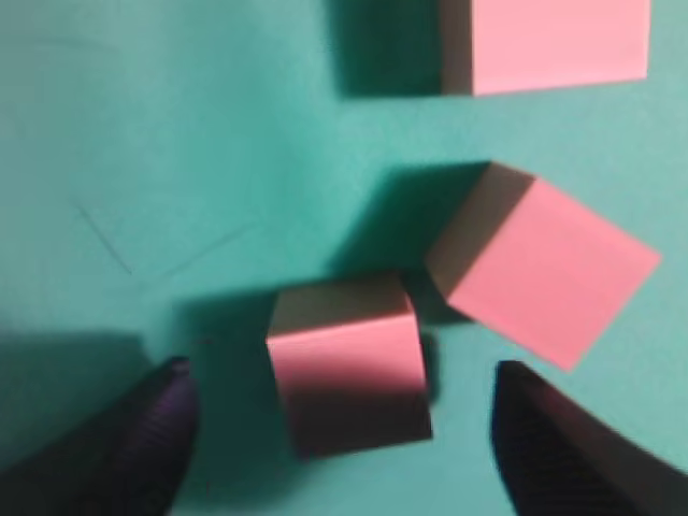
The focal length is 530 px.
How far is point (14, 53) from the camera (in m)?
0.120
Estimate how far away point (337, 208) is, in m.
0.129
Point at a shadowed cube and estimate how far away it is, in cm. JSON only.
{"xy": [342, 338], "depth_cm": 10.6}
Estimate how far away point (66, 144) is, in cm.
12.6
